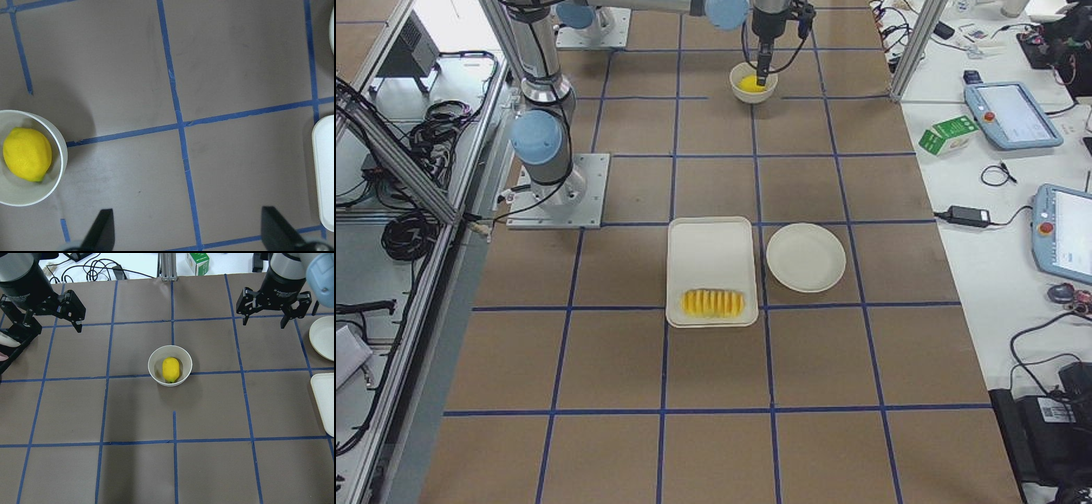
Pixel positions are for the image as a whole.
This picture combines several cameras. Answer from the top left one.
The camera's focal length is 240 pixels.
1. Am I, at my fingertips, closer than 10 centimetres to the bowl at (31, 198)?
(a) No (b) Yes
(a)
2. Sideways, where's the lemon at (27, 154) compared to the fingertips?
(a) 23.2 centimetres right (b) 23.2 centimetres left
(b)
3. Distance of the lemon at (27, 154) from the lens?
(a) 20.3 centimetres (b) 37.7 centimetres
(b)
